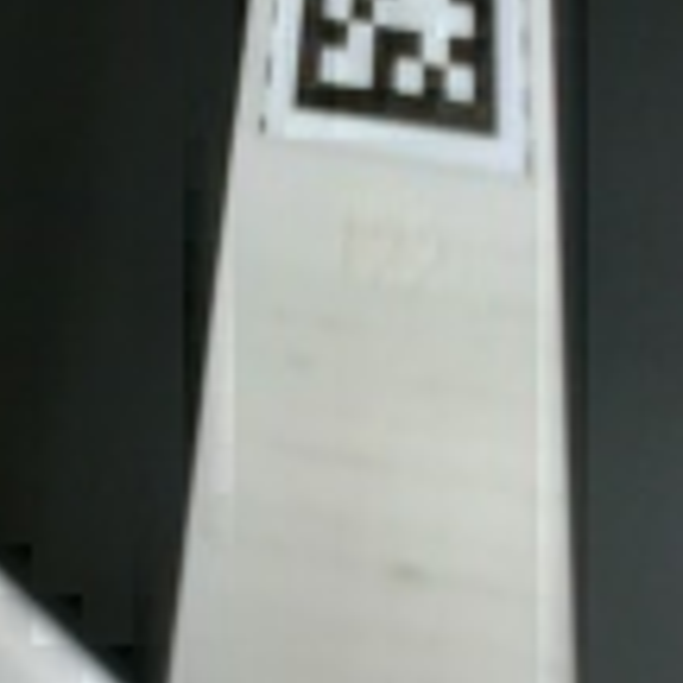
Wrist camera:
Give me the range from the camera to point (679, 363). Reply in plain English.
Roughly 24.3 cm from the viewpoint.
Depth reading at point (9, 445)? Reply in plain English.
I'd say 21.8 cm.
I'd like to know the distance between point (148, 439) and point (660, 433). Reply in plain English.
I get 11.9 cm.
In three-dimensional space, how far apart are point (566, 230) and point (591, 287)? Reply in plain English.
Close to 1.0 cm.
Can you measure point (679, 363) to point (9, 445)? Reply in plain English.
That's roughly 15.6 cm.
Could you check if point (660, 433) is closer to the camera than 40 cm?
Yes.
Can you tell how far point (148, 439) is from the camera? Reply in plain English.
Depth: 22.1 cm.
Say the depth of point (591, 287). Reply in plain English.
I'd estimate 24.3 cm.
